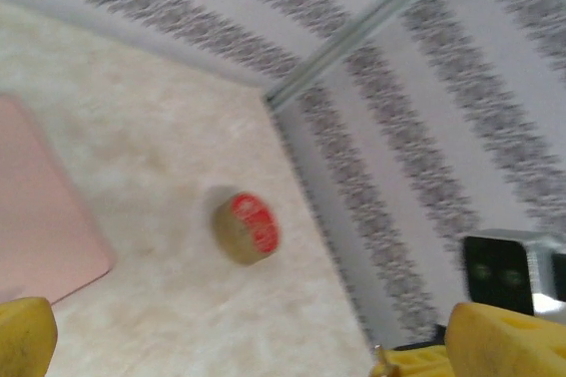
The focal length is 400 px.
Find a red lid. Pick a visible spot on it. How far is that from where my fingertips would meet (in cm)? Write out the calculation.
Where the fingertips would meet: at (251, 320), depth ≈ 9.4 cm
Red lid: at (261, 217), depth ≈ 57.4 cm
Forward = object depth - fingertip depth = 57.4 - 9.4 = 48.0 cm
Right of the fingertips ≈ 2.0 cm
Down from the fingertips ≈ 2.4 cm
Distance = √(forward² + right² + down²) = √(48.0² + 2.0² + 2.4²) = 48.1 cm
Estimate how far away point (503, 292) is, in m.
0.21
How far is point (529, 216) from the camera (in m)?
0.59
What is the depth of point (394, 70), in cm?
75.2
